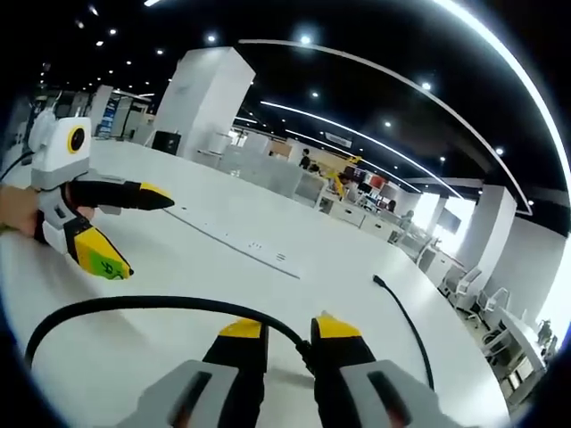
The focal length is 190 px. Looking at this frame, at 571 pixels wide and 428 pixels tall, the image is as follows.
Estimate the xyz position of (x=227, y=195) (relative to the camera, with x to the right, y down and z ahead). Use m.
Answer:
(-0.176, -0.090, 0.520)

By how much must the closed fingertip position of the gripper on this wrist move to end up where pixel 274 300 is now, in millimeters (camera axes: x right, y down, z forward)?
(-27, 26, 71)

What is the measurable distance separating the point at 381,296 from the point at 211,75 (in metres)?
3.16

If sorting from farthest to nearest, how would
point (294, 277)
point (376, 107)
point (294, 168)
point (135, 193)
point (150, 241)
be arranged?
point (376, 107) → point (294, 168) → point (294, 277) → point (150, 241) → point (135, 193)

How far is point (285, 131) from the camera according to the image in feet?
16.11

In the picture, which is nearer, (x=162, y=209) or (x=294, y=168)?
(x=162, y=209)

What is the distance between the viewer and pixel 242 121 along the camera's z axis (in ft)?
16.34

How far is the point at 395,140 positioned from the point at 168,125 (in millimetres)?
5070

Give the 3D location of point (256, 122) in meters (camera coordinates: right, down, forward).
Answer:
(-0.937, -3.105, 4.942)

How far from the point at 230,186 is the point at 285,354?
61.5cm

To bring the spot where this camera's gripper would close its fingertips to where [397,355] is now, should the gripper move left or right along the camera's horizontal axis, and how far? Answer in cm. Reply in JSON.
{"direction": "right", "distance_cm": 12.0}

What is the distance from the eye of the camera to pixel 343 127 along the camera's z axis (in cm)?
440.4

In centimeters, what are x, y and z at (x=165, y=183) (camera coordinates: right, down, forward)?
(-32.8, -11.8, 41.9)

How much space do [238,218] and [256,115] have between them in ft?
18.40

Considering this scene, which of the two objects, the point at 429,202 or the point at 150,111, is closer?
the point at 150,111

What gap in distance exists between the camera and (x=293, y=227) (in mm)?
480

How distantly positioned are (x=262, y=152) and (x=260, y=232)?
2.08 meters

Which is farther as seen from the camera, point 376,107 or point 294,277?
point 376,107

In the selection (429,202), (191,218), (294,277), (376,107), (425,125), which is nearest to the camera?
(294,277)

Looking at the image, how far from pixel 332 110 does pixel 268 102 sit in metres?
1.85

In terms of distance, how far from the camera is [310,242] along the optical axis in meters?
0.42

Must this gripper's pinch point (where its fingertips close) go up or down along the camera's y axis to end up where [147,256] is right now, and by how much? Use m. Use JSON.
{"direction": "up", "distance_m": 0.022}

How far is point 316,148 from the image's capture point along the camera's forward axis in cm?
499.3

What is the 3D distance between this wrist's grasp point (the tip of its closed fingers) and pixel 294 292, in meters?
0.10

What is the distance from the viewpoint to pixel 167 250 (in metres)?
0.20

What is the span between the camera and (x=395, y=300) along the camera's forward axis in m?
0.28

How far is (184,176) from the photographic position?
56.5cm
